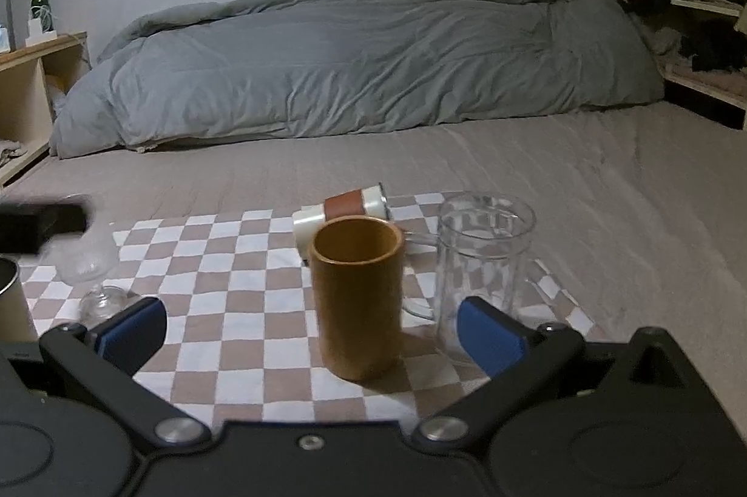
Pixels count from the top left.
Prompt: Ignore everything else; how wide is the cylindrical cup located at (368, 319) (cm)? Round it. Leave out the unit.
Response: 6

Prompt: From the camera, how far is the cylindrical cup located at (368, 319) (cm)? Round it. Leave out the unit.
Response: 32

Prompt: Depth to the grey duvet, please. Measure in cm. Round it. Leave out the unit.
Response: 116

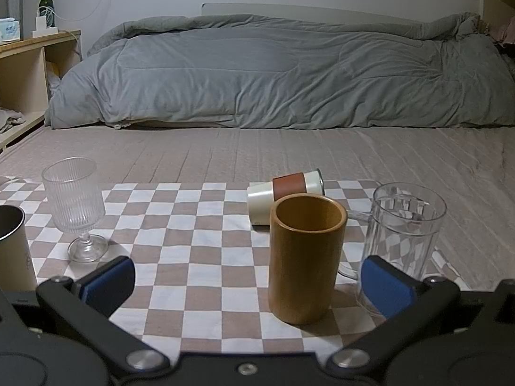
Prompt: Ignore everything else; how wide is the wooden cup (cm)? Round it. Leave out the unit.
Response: 6

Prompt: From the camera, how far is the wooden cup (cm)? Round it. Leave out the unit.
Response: 30

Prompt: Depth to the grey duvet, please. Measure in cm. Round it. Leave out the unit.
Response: 114

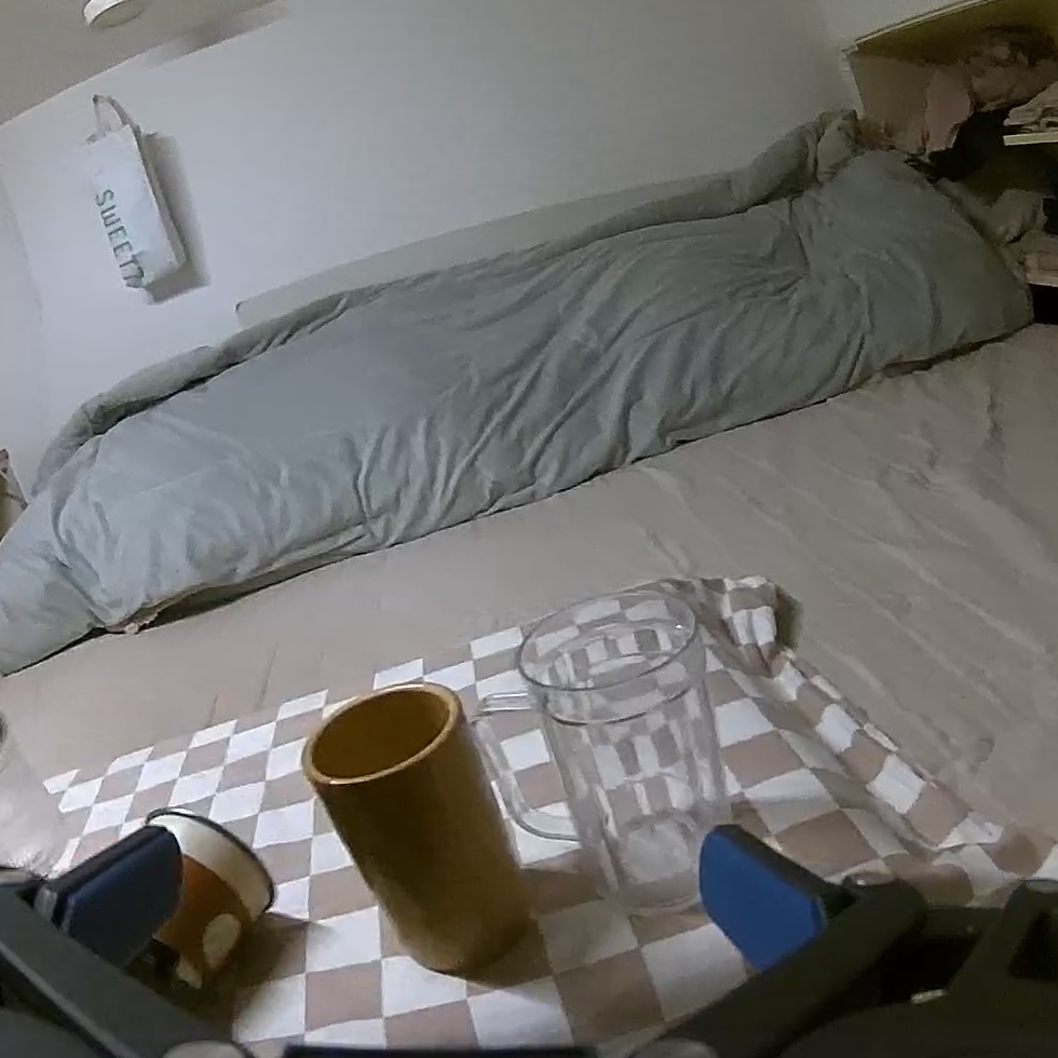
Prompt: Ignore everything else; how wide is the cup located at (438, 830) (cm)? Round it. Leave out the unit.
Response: 6

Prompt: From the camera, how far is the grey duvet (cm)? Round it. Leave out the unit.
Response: 117

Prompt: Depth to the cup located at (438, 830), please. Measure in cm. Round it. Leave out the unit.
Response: 32

